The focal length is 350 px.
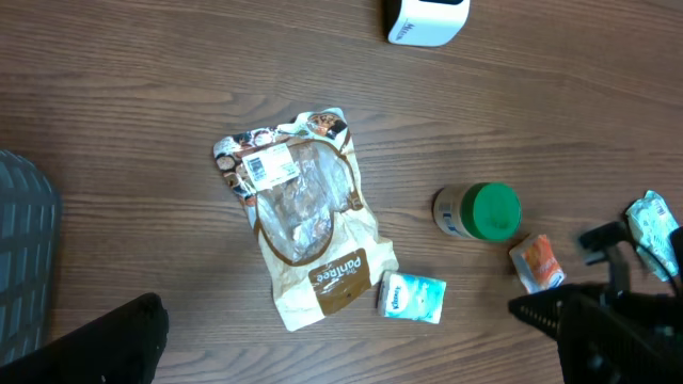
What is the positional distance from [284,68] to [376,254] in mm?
242

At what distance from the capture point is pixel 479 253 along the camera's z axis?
473 mm

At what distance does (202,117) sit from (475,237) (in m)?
0.33

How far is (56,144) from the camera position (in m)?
0.34

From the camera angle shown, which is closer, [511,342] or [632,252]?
[511,342]

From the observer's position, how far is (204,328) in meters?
0.37

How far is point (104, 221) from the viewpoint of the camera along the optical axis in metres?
0.35

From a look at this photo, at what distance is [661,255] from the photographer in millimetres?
535

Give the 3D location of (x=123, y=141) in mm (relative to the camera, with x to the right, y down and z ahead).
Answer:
(-227, -54, 355)

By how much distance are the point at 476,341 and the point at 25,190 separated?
0.51m

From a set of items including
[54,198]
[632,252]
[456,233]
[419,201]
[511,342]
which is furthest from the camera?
[632,252]

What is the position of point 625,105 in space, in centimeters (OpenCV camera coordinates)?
(46.4, -14.5, 56.2)

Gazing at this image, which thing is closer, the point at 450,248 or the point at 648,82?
the point at 450,248

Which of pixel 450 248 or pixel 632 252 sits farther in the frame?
pixel 632 252

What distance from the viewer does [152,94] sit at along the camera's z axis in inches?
14.33

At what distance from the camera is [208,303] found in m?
0.37

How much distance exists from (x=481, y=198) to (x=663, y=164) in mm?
446

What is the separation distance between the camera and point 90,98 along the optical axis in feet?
1.14

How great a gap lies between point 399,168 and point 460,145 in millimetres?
97

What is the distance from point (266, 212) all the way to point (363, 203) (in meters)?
0.11

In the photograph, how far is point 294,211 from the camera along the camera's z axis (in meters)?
0.38

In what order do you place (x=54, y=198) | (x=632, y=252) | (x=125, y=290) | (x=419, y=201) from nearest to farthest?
(x=54, y=198) < (x=125, y=290) < (x=419, y=201) < (x=632, y=252)

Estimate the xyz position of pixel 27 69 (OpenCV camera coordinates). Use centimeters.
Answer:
(-30.7, -12.0, 33.4)
